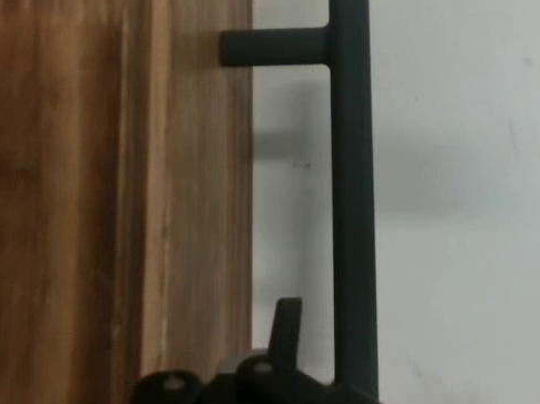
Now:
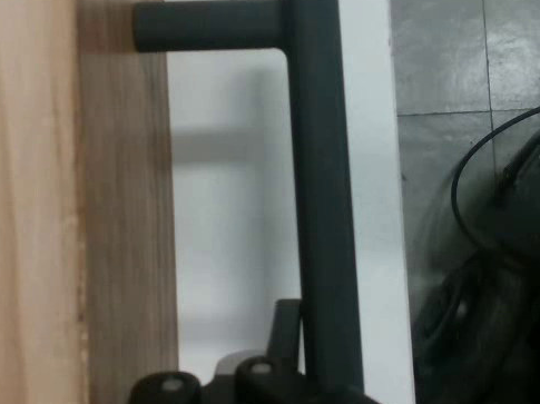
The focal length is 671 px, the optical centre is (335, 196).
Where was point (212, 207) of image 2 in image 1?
out of view
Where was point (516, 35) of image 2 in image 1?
out of view
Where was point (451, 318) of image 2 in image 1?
out of view
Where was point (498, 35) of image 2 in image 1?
out of view
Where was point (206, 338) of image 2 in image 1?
out of view
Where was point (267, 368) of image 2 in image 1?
on the gripper
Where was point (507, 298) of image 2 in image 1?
out of view
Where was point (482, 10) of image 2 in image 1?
out of view
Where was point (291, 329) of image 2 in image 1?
on the gripper
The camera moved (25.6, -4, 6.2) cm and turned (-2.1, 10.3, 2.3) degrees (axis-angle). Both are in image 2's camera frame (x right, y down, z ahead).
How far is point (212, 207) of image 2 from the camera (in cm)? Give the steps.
Match in image 1: out of view, so can't triangulate
Depth ≈ 25.9 cm
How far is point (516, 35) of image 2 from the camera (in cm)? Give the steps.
Match in image 1: out of view, so can't triangulate
Depth ≈ 83.8 cm
